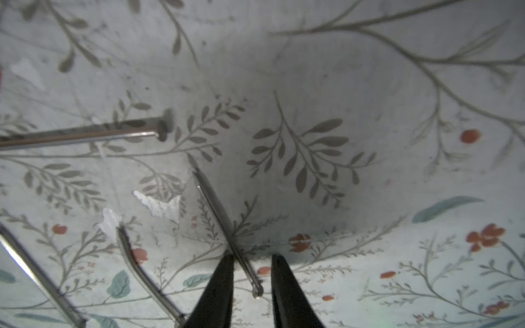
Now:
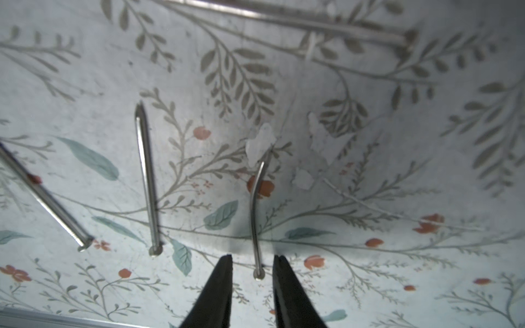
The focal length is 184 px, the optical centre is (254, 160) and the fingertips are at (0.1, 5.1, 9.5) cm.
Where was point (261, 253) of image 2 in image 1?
[174, 305]
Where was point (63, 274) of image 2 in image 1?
out of view
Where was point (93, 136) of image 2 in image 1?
out of view
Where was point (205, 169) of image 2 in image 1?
[80, 254]
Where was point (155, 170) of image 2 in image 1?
[41, 266]
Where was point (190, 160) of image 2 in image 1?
[64, 250]
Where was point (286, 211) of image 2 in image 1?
[170, 267]
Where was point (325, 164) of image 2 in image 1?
[175, 224]
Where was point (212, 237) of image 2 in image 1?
[124, 303]
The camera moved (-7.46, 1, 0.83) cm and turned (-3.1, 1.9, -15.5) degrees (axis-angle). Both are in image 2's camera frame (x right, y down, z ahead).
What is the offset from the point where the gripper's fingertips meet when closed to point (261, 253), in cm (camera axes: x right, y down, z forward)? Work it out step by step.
Match in image 1: (174, 305)
Lens distortion: small
With the camera's turn undone = (174, 305) rotated by (3.1, -1.9, 15.5) degrees = (136, 266)
Disparity in x = 136 - 261 = -125 px
Pixels from centre = 136 - 254 = -118 px
Depth = (focal length · move right - pixels from centre · move ahead) / disparity = (184 · (-7.46) - (-118) · 0.83) / (-125) = (-1372.64 - (-97.94)) / (-125) = -1274.7 / (-125) = 10.2 cm
Right of the camera ≈ 0.4 cm
Down from the camera ≈ 4.8 cm
Offset = (right, down, depth) - fingertips = (0.4, 4.8, 10.2) - (0.1, 5.1, 9.5) = (0.3, -0.3, 0.7) cm
Would the fingertips close on that exact spot? maybe
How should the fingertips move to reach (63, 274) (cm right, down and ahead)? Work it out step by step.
Match in image 1: out of view, so can't triangulate
Depth ≈ 12.3 cm
Right of the camera ≈ -12.8 cm
Down from the camera ≈ 7.1 cm
Offset = (right, down, depth) - fingertips = (-12.8, 7.1, 12.3) - (0.1, 5.1, 9.5) = (-12.9, 2.0, 2.8) cm
Would the fingertips close on that exact spot? no
